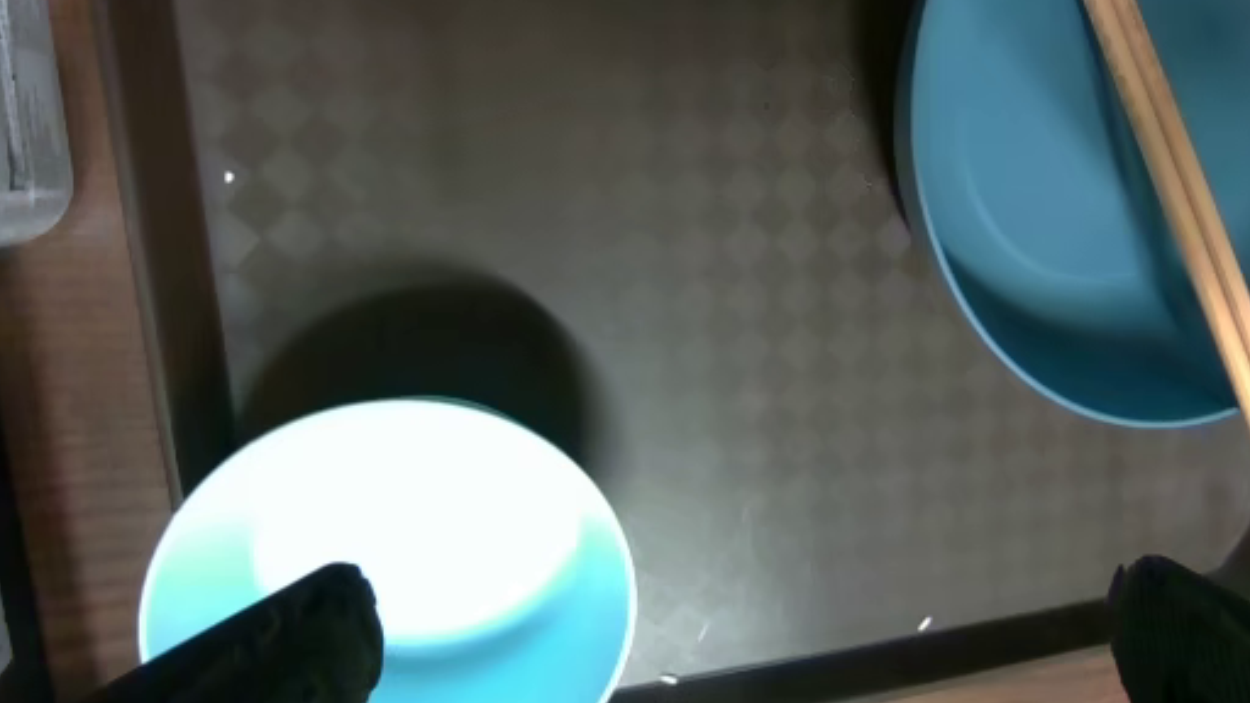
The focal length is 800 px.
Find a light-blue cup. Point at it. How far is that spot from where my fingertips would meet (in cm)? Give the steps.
Where the fingertips would meet: pixel (730, 604), depth: about 9.5 cm
Light-blue cup: pixel (408, 489), depth: about 24.0 cm
Ahead = object depth - fingertip depth = 24.0 - 9.5 = 14.5 cm
Right of the fingertips: about -9.9 cm
Down from the fingertips: about 1.7 cm
Total distance = sqrt(ahead^2 + right^2 + down^2) = sqrt(14.5^2 + (-9.9)^2 + 1.7^2) = 17.6 cm
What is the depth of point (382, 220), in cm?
22.9
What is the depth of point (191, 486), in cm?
22.3
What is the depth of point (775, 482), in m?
0.275
